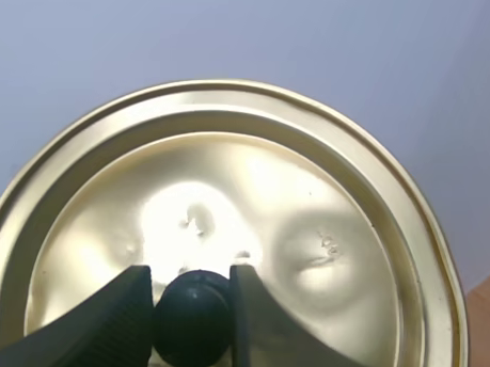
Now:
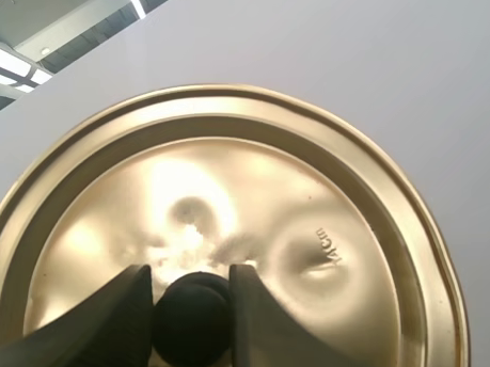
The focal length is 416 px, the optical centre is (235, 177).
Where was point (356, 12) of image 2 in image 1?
out of view
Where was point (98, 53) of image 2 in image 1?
out of view
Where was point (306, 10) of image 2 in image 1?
out of view
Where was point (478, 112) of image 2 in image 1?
out of view
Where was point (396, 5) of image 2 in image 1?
out of view
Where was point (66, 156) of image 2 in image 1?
moved
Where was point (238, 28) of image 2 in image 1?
out of view
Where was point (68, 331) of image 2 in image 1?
on the gripper
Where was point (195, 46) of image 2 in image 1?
out of view
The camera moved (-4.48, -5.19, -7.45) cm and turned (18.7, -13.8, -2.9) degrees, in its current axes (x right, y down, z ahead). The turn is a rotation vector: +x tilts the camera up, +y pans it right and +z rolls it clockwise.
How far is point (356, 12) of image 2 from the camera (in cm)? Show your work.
Match in image 1: out of view, so can't triangulate
Depth ~ 36.3 cm
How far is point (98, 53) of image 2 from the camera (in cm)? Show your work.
Match in image 1: out of view, so can't triangulate
Depth ~ 36.3 cm
